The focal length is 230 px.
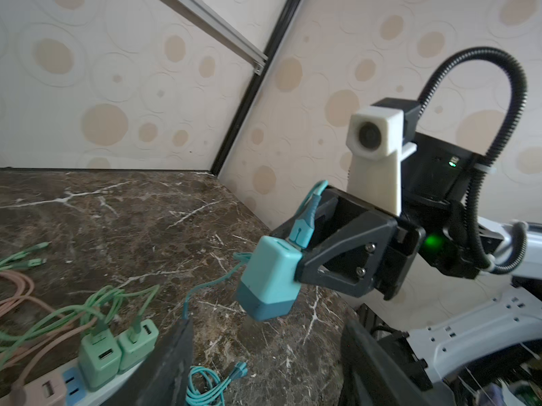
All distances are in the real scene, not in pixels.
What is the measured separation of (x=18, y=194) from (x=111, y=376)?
14.64 inches

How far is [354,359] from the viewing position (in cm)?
8.3

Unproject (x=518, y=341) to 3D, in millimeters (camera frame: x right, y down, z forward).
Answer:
(377, 197, 355)

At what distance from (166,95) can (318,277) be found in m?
0.659

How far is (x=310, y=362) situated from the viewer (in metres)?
0.457

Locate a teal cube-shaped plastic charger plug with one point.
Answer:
(269, 281)

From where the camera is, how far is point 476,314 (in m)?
0.380

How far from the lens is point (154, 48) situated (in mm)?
536

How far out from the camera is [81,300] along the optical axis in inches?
12.79

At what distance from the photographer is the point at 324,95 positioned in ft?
2.419

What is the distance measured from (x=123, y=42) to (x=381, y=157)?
0.588m

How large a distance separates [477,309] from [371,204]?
0.352 m

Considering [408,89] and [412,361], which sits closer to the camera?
[412,361]

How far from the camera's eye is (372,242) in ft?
0.555

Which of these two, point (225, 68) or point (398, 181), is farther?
point (225, 68)

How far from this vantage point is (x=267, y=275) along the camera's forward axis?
5.53 inches

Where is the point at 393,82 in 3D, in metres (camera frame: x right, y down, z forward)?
(0.342, -0.318, 0.647)
